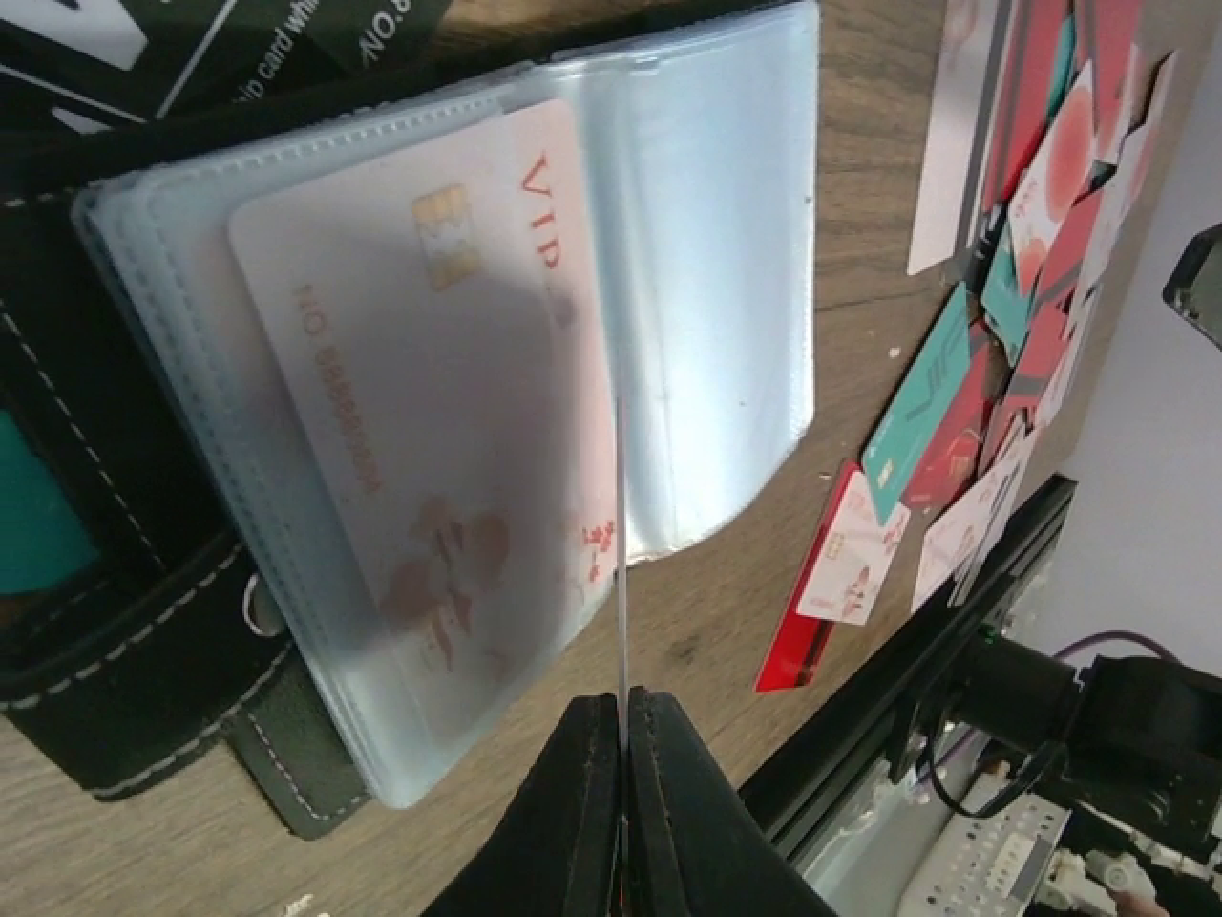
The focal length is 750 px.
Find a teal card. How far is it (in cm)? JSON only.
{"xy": [936, 377], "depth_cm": 29.1}
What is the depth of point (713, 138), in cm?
12.7
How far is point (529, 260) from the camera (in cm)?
10.4
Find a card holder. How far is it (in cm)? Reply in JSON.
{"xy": [694, 119], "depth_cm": 12.2}
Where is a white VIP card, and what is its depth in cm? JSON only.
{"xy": [422, 276], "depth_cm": 9.0}
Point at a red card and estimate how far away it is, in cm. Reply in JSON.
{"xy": [948, 463], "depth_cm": 34.8}
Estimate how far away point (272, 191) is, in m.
0.07
